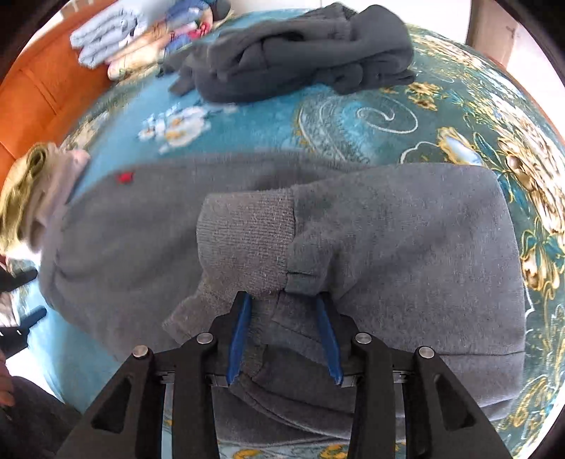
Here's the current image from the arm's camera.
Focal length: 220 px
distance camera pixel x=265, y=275 Depth: 105 mm.
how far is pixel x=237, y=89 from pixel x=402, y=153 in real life 202 mm or so.
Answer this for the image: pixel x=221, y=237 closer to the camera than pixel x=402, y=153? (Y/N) Y
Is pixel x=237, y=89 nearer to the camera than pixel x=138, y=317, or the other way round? Going with pixel x=138, y=317.
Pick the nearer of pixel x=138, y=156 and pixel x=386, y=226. It's pixel x=386, y=226.
